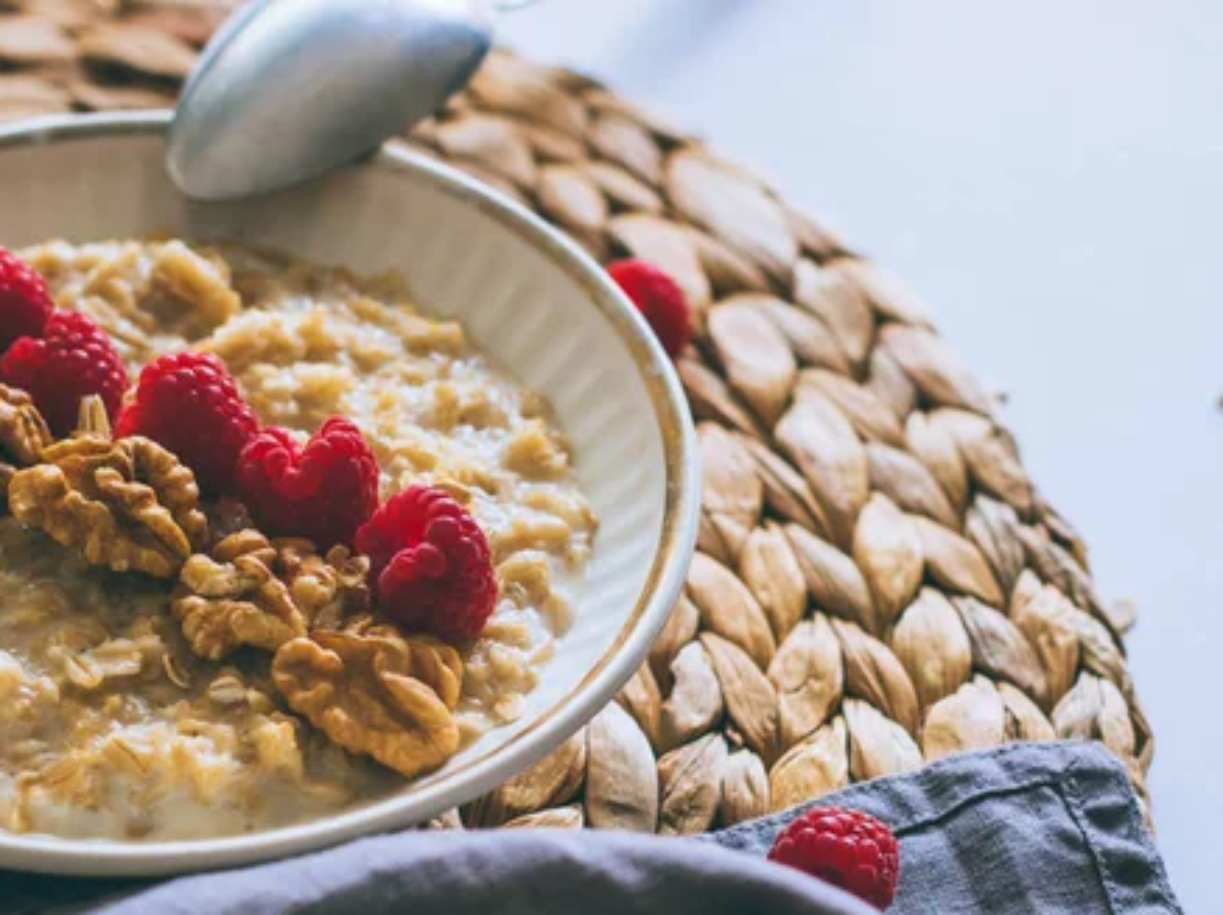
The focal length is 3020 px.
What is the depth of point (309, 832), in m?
0.405
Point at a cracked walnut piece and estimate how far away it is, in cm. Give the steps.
Location: (113, 502)
Opposite edges: (18, 474), (205, 530)
Apparent size = sqrt((205 - 18)^2 + (530 - 474)^2) = 195 px
True size ≈ 2.8 cm
Distance = focal length * true size / apparent size = 3020 * 2.8 / 195 = 43.4 cm
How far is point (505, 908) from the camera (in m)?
0.395
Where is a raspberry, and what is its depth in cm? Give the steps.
Location: (429, 563)
Opposite edges: (393, 499), (471, 639)
Apparent size = sqrt((471 - 393)^2 + (639 - 499)^2) = 160 px
True size ≈ 2.3 cm
Distance = focal length * true size / apparent size = 3020 * 2.3 / 160 = 43.4 cm
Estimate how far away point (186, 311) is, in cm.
48.2
